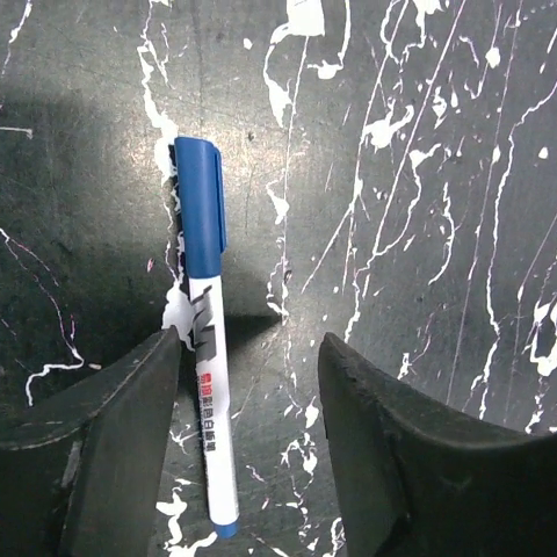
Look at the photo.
the blue cap at pixel 197,157 forward offset from the fingertips along the approach axis:
3 cm
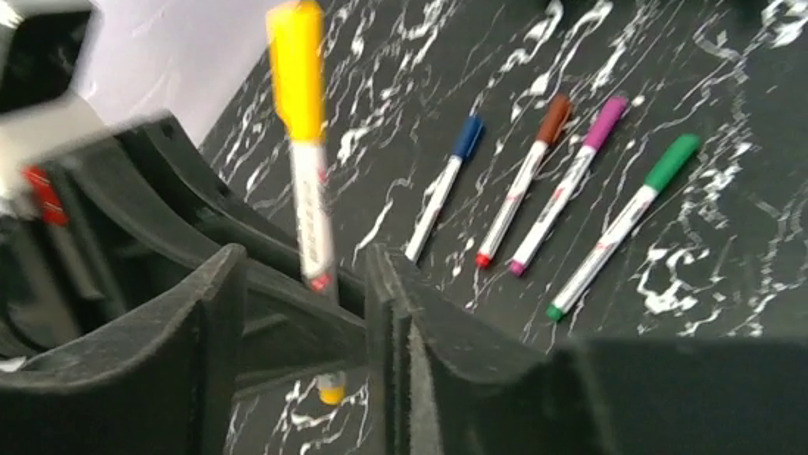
the yellow cap at pixel 296,22 forward offset from the fingertips along the approach axis:
6 cm
